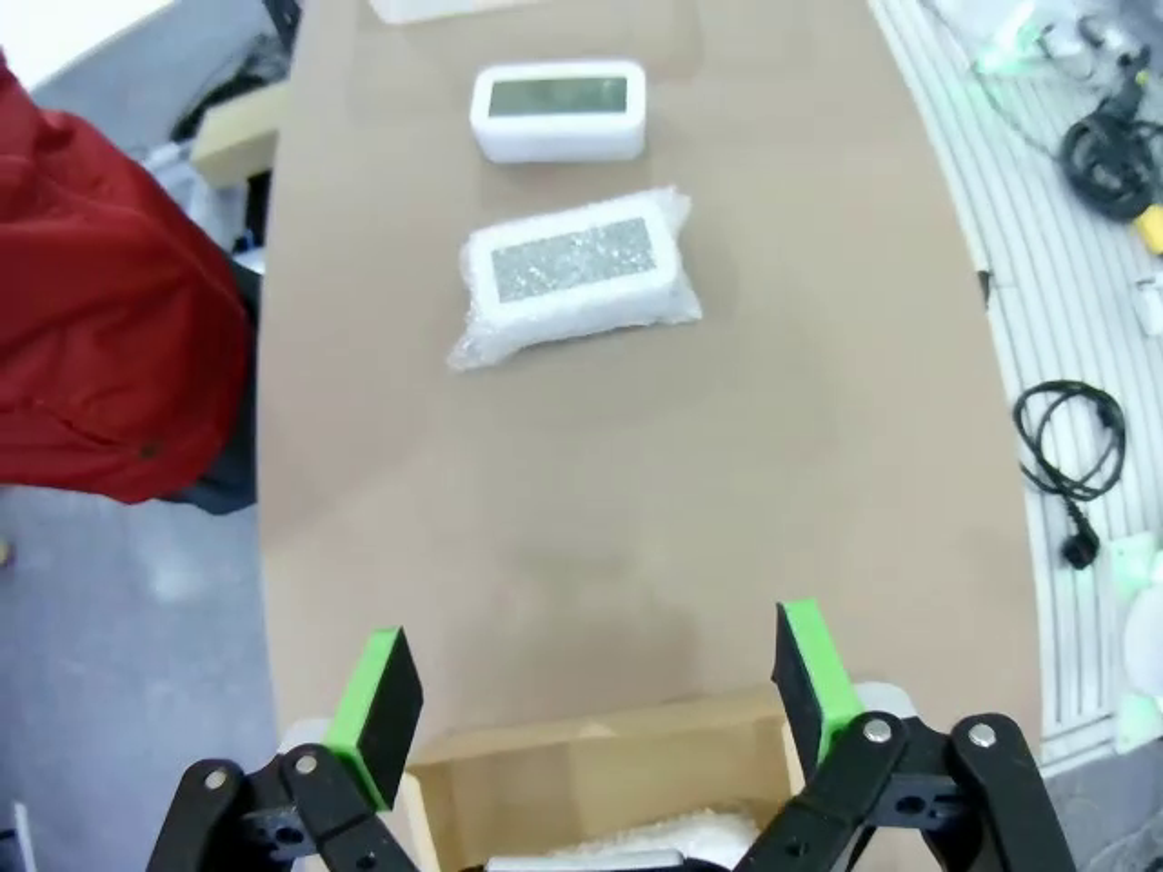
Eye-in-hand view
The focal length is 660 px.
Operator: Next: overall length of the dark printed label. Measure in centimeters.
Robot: ~10.7 centimetres
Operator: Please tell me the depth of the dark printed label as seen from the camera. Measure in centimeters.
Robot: ~43.1 centimetres
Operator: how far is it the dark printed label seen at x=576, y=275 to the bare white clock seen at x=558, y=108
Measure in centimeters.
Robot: ~15.3 centimetres
